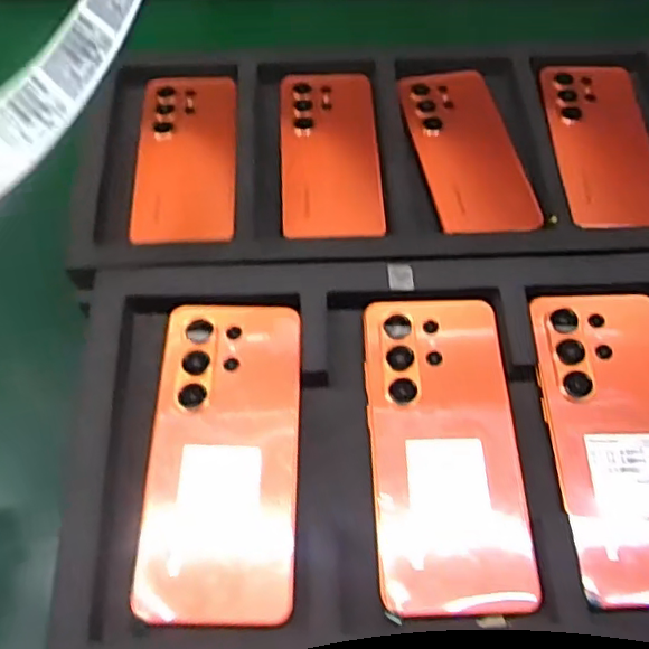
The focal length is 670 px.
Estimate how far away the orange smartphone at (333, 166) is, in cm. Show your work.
Edge pixels: (331, 74), (334, 238)
True size parallel to the image plane ≈ 13.2 cm
Apparent size = √((334 − 331)² + (238 − 74)²) = 164 px
Distance = focal length × true size / apparent size = 670 × 13.2 / 164 = 53.9 cm
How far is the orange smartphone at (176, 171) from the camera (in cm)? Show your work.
Edge pixels: (182, 76), (182, 242)
True size parallel to the image plane ≈ 13.2 cm
Apparent size = 242 − 76 = 166 px
Distance = focal length × true size / apparent size = 670 × 13.2 / 166 = 53.3 cm
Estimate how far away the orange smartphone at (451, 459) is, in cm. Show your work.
Edge pixels: (439, 300), (462, 615)
True size parallel to the image plane ≈ 16.9 cm
Apparent size = √((462 − 439)² + (615 − 300)²) = 316 px
Distance = focal length × true size / apparent size = 670 × 16.9 / 316 = 35.8 cm
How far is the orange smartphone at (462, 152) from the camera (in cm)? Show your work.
Edge pixels: (441, 73), (496, 232)
True size parallel to the image plane ≈ 13.5 cm
Apparent size = √((496 − 441)² + (232 − 73)²) = 168 px
Distance = focal length × true size / apparent size = 670 × 13.5 / 168 = 53.8 cm
